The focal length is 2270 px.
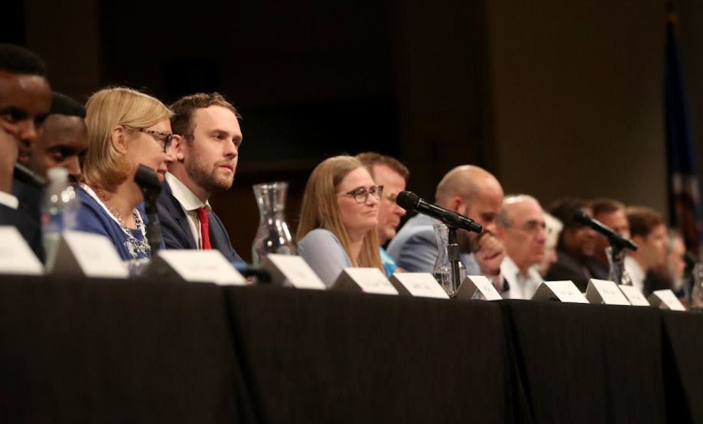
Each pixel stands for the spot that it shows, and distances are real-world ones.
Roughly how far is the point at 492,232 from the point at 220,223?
8.59 ft

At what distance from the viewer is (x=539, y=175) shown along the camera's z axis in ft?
60.2

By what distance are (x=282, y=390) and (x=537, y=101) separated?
15.1m

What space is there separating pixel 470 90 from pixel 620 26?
1.43 m

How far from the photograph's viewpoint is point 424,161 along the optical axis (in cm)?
1975

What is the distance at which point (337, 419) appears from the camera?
12.6 ft

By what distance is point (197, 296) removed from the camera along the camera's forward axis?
127 inches

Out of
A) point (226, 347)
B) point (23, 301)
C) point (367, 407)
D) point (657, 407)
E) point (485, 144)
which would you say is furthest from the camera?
point (485, 144)

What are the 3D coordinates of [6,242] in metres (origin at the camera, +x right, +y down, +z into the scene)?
(-0.43, 0.04, 2.85)

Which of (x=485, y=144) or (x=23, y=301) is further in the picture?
(x=485, y=144)

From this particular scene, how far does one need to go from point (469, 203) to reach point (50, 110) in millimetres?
5382

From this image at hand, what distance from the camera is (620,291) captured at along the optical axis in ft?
22.0

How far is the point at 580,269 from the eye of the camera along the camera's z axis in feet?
39.3

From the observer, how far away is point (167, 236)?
638cm

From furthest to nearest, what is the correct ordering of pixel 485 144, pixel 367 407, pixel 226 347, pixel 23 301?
pixel 485 144 → pixel 367 407 → pixel 226 347 → pixel 23 301

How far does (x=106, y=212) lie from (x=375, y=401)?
189 centimetres

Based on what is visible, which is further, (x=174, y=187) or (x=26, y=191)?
(x=174, y=187)

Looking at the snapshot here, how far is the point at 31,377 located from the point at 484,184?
6.91 m

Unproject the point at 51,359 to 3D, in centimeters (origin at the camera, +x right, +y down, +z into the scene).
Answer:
(-37, 18, 279)

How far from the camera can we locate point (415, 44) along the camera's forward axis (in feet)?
65.5

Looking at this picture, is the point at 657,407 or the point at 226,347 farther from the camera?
the point at 657,407

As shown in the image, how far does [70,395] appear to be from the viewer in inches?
112

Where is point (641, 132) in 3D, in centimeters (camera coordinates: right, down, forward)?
(239, -66, 1869)
